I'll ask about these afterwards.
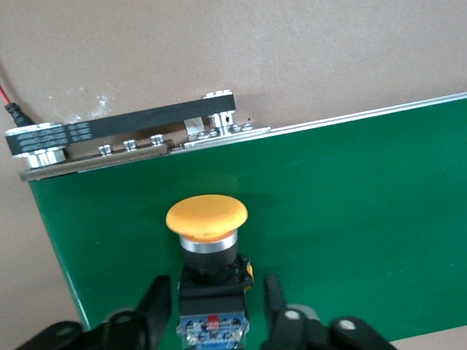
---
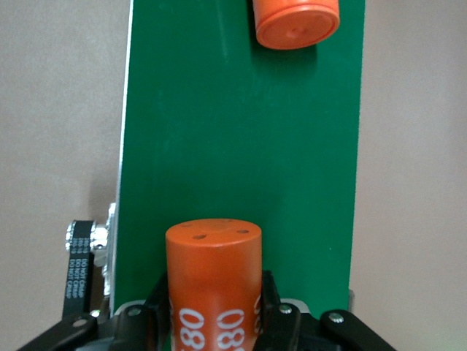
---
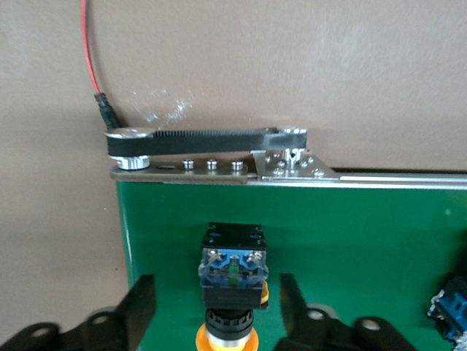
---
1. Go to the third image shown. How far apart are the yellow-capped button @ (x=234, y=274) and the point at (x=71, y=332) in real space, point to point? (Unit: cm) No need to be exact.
7 cm.
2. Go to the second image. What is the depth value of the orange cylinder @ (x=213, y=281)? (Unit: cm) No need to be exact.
11 cm.
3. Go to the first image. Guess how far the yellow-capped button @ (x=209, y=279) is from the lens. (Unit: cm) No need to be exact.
14 cm.
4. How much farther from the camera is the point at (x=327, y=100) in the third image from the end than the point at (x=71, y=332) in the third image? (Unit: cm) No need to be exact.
11 cm.
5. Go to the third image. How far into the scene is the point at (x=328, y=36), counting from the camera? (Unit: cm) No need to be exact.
20 cm.
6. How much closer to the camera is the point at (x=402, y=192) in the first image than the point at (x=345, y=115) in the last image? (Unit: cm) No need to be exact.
5 cm.
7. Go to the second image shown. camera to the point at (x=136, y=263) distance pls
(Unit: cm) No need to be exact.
15 cm.
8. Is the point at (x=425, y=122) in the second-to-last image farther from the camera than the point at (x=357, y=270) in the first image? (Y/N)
Y.
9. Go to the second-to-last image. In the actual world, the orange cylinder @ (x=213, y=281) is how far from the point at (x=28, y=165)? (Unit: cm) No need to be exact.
16 cm.
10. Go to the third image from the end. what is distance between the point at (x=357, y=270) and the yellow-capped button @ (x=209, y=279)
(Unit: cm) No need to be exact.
9 cm.
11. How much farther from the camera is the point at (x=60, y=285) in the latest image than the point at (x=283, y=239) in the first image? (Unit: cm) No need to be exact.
10 cm.
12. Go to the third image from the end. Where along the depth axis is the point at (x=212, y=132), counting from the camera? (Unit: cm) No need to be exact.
18 cm.
